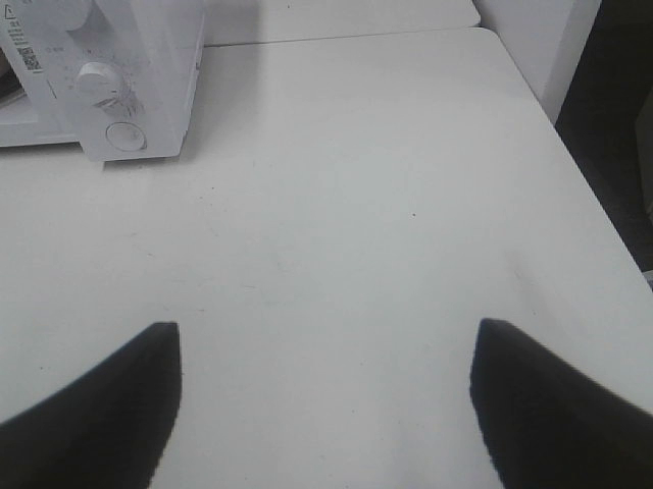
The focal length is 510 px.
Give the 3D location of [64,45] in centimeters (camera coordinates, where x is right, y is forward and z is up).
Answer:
(-21.7, 42.8, 15.0)

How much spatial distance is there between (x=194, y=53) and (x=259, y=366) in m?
0.405

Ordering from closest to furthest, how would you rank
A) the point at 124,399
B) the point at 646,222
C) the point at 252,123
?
the point at 124,399, the point at 252,123, the point at 646,222

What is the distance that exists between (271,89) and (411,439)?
0.439 m

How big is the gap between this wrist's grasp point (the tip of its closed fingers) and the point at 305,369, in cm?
27.5

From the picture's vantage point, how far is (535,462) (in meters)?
0.092

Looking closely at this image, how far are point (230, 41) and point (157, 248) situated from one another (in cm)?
36.6

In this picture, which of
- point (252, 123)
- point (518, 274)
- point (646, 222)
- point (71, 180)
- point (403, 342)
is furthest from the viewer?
point (646, 222)

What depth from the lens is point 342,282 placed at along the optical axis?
43.4cm

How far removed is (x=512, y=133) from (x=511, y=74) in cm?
11.5

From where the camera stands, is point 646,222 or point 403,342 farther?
point 646,222

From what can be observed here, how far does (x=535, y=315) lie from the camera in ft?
1.340

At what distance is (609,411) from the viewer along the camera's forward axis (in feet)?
0.261

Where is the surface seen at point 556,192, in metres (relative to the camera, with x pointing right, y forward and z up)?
(0.223, 0.498, 0.032)

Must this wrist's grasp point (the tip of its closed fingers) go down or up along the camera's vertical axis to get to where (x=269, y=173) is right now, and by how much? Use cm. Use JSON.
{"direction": "up", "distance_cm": 8.5}

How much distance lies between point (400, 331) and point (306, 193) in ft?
0.576

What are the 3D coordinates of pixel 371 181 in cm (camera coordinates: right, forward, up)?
(4.6, 51.6, 4.4)

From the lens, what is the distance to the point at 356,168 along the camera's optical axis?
0.529 metres

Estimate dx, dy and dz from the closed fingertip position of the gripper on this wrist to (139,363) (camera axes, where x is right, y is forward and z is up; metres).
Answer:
(-0.035, -0.025, 0.006)

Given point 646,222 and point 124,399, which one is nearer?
point 124,399

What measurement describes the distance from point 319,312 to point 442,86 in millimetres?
348

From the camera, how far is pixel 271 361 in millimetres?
389

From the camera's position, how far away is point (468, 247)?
1.496 feet

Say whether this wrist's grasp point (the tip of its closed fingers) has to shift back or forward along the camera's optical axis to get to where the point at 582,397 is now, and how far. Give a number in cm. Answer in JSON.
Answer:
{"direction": "back", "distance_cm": 3.7}

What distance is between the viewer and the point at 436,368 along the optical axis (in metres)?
0.381

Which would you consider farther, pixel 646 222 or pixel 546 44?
pixel 646 222

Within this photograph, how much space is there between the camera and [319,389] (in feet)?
1.222
